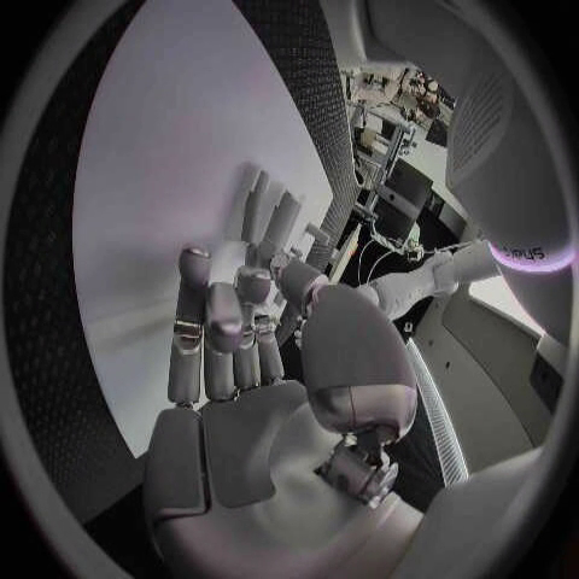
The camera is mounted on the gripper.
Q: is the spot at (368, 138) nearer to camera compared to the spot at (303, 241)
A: no
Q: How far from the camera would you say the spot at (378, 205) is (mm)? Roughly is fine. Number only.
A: 1085
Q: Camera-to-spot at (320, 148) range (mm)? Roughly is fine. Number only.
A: 201
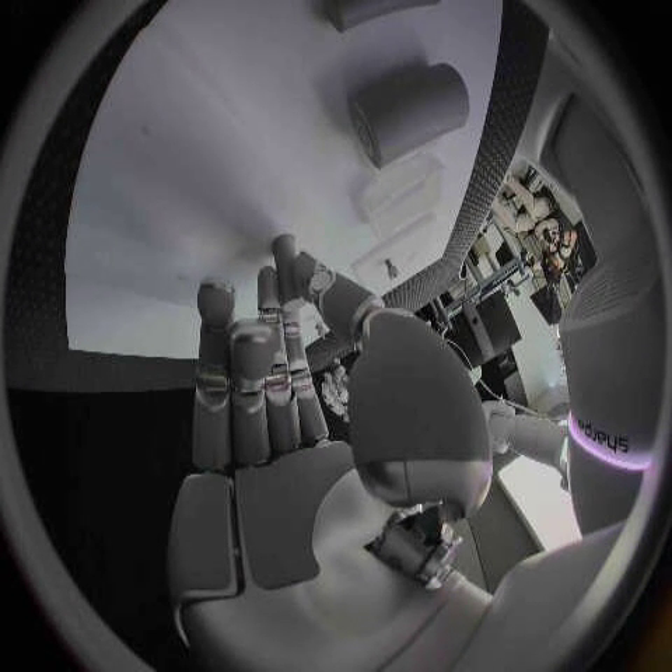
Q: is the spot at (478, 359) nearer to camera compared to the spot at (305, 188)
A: no
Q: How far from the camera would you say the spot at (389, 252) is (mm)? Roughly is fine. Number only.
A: 207
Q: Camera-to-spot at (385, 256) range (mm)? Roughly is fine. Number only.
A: 212
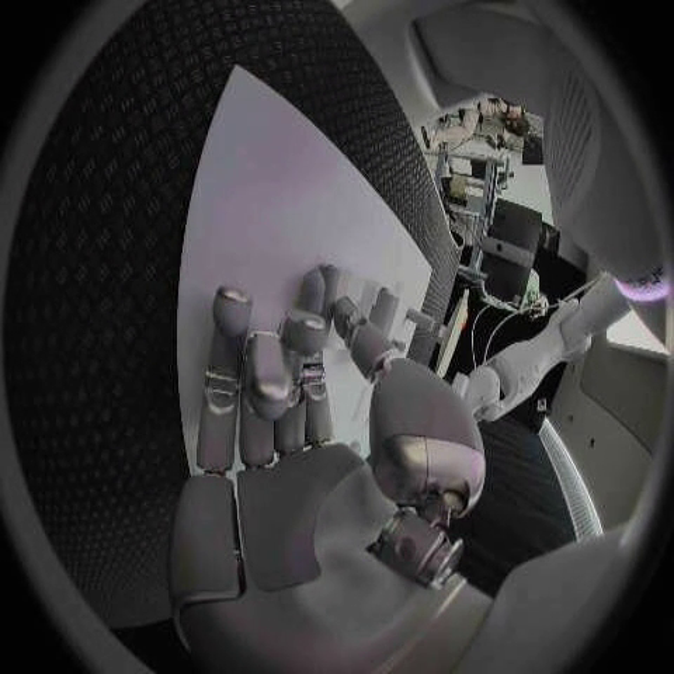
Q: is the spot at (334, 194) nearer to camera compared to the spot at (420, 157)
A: yes
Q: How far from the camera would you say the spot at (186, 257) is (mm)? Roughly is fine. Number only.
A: 70
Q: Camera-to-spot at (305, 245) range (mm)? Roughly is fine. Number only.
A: 118
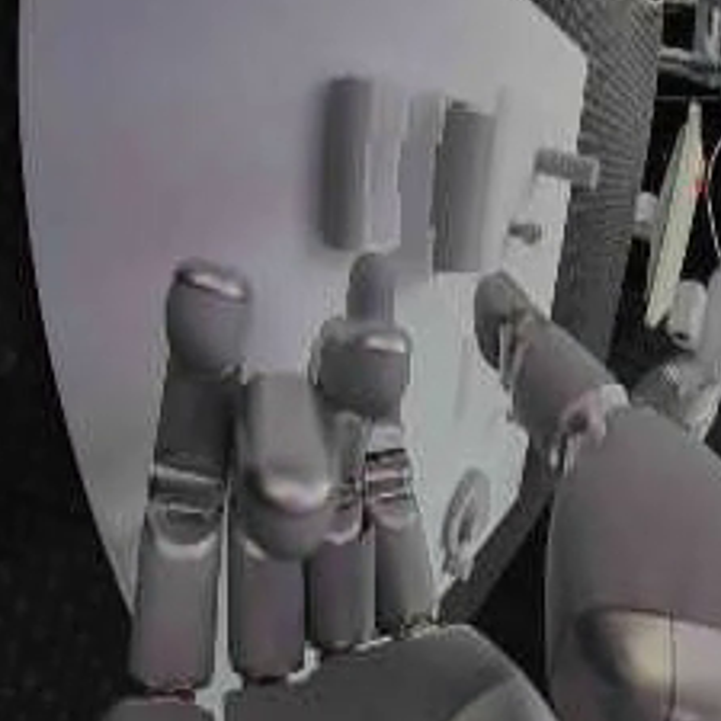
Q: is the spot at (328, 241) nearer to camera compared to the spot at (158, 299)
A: no
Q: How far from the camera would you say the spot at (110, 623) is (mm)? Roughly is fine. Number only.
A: 139
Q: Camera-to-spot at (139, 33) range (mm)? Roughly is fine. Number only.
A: 100
